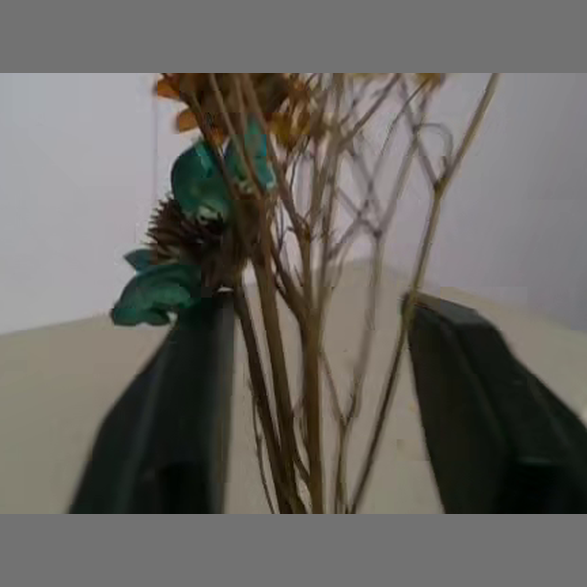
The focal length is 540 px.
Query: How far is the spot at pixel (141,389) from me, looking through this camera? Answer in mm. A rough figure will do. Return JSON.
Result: {"value_mm": 77}
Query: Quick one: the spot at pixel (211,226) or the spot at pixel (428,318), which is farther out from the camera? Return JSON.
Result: {"value": "spot at pixel (211,226)"}
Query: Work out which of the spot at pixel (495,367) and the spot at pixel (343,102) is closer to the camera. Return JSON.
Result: {"value": "spot at pixel (495,367)"}
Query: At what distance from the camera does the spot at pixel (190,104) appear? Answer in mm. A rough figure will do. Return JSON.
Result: {"value_mm": 110}
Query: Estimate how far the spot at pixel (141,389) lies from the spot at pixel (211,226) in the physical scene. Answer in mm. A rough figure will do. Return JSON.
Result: {"value_mm": 44}
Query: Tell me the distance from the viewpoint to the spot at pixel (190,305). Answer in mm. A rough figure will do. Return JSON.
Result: {"value_mm": 104}
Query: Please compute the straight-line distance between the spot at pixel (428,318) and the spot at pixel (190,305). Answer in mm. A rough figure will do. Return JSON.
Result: {"value_mm": 44}
